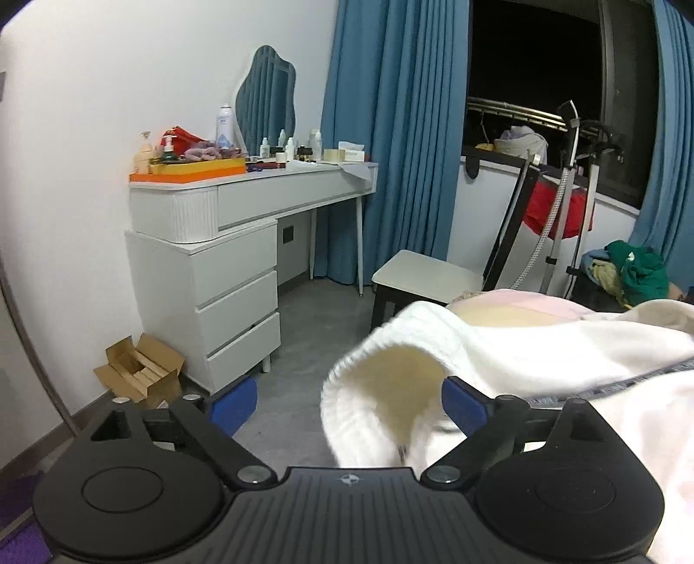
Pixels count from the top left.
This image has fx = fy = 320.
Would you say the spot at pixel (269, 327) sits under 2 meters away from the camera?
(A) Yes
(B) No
A

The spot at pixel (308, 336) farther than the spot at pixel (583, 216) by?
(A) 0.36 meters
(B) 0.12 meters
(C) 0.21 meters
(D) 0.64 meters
D

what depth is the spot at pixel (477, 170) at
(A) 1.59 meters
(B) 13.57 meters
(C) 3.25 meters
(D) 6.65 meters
A

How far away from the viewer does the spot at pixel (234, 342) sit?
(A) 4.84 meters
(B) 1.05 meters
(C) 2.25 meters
B

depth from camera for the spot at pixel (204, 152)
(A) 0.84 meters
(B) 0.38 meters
A

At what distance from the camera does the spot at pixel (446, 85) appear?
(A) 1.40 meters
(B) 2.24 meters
A

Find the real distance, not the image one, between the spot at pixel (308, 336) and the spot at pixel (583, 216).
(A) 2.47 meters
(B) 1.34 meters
B

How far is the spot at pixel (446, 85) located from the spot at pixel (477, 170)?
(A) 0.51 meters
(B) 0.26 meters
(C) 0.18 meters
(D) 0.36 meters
A

